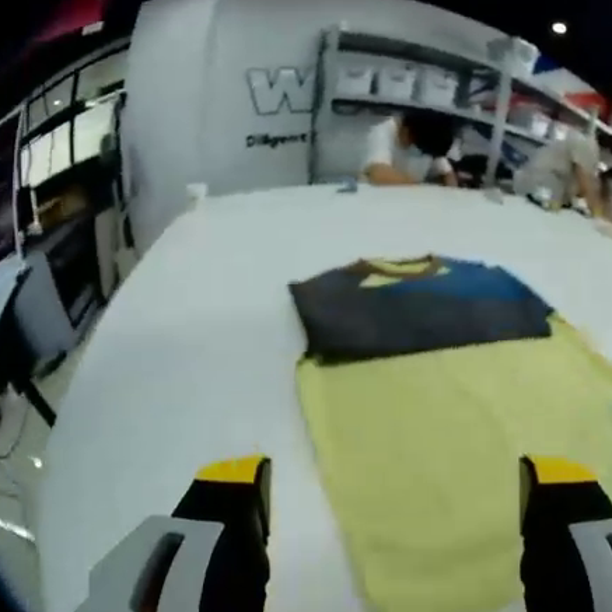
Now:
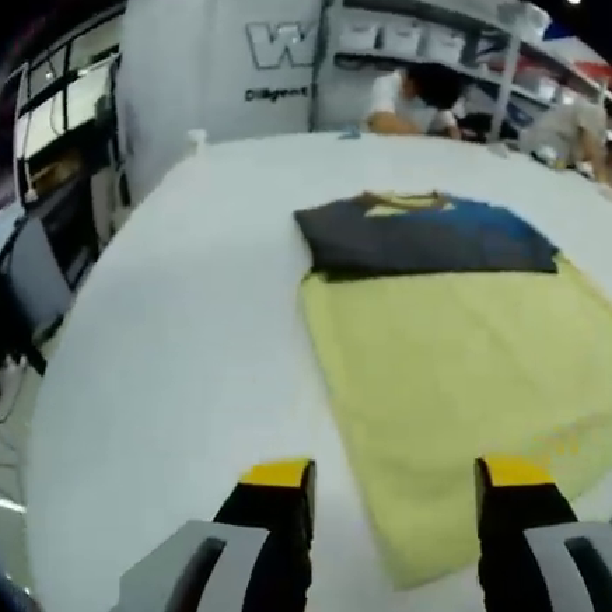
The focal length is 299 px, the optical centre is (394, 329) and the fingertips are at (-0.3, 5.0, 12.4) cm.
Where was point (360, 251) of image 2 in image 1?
[355, 331]
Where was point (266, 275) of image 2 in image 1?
[263, 355]
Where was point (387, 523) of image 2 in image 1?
[378, 591]
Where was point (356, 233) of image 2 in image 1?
[351, 309]
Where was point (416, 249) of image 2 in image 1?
[410, 326]
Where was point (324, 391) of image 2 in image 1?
[319, 477]
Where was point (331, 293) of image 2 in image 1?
[326, 378]
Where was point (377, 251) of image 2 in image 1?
[371, 330]
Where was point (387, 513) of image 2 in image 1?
[378, 584]
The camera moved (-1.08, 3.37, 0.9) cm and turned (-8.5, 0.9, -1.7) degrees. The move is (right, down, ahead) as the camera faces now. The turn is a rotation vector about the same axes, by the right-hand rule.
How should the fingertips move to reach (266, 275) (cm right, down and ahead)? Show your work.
Match in image 1: (263, 355)
Lens distortion: too large to triangulate
Depth by eye ~ 26.3 cm
Right of the camera ~ -12.1 cm
Down from the camera ~ -5.2 cm
From the fingertips = (right, down, depth) - fingertips = (-12.1, -5.2, 26.3) - (-0.3, 5.0, 12.4) = (-11.8, -10.2, 13.9) cm
Would closing now pinch that exact spot? no
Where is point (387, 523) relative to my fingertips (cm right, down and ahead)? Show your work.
Match in image 1: (378, 591)
Lens distortion: too large to triangulate
Depth by eye ~ 13.4 cm
Right of the camera ~ -0.4 cm
Down from the camera ~ 10.2 cm
From the fingertips = (right, down, depth) - fingertips = (-0.4, 10.2, 13.4) - (-0.3, 5.0, 12.4) = (-0.1, 5.2, 1.0) cm
Would closing now pinch that exact spot? no
